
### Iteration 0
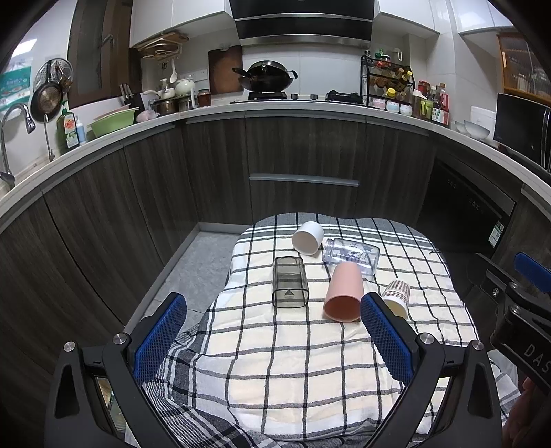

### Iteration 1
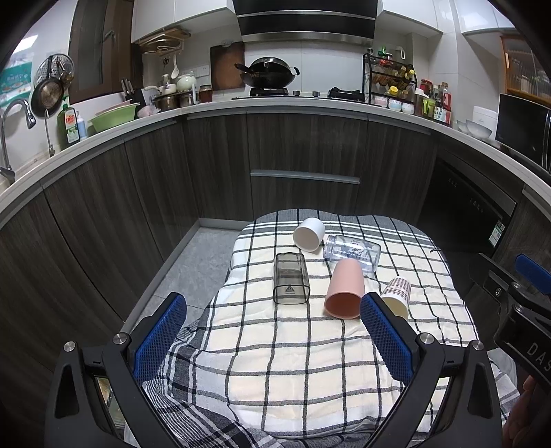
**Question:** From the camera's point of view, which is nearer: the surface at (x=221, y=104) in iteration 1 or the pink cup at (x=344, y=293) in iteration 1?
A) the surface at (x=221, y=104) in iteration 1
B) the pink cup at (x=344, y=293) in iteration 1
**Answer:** B

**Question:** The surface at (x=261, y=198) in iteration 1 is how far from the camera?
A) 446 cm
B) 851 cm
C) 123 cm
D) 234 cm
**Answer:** C


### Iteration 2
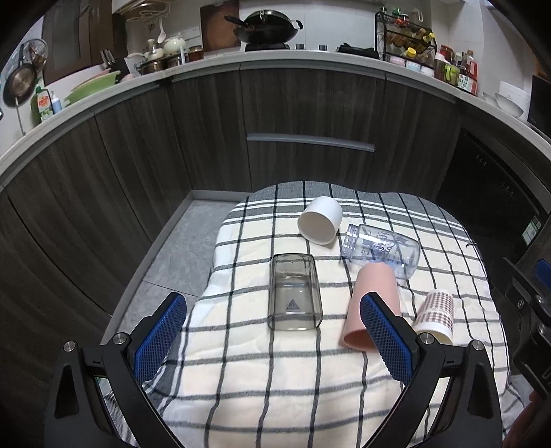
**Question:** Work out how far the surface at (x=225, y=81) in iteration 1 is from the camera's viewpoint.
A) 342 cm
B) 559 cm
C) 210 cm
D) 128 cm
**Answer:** D

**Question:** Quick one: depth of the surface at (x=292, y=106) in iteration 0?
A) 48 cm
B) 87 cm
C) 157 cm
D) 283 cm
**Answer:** B


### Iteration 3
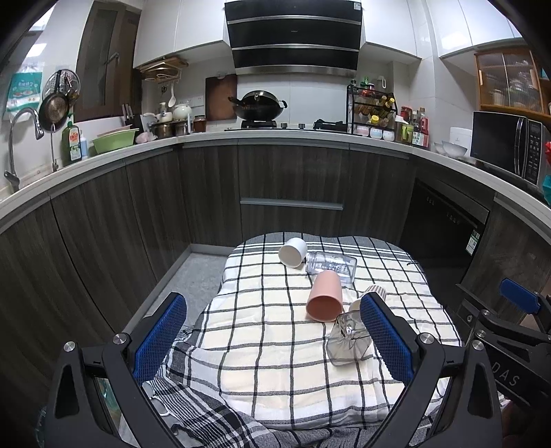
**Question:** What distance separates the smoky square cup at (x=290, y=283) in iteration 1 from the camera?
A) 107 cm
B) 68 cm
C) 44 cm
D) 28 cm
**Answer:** C

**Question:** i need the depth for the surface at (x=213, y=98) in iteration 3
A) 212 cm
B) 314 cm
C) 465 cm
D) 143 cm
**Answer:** D

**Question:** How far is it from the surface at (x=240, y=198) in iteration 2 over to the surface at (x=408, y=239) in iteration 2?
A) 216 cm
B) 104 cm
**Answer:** B

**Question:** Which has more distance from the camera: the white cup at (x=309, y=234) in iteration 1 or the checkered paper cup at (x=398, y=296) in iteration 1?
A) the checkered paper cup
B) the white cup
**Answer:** B

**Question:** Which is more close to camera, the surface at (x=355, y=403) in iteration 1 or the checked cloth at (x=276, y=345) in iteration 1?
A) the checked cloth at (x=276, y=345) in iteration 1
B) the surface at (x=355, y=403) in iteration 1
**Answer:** B

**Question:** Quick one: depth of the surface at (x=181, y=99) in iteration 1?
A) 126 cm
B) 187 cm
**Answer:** A

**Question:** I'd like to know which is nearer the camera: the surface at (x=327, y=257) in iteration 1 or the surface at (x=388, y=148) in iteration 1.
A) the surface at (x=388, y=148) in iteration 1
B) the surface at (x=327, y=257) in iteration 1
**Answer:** B

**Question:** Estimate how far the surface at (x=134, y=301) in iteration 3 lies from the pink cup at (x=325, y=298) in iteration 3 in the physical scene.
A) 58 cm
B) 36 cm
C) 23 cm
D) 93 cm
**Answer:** D

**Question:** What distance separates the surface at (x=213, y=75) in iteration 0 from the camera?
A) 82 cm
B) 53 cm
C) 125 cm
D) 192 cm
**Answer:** C

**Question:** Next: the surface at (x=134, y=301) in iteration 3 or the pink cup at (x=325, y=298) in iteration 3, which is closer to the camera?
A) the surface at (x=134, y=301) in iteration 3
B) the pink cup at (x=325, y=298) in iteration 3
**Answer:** B

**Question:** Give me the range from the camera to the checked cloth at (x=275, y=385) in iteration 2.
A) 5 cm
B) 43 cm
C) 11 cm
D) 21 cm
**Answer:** D

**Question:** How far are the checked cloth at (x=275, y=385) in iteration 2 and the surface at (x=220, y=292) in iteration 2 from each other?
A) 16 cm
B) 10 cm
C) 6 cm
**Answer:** A

